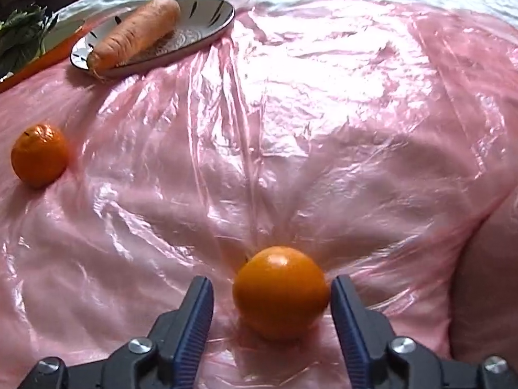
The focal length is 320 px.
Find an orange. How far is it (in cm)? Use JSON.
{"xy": [281, 292], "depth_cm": 10.7}
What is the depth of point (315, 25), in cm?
27.3
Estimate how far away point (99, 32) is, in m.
0.334
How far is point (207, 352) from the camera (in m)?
0.113
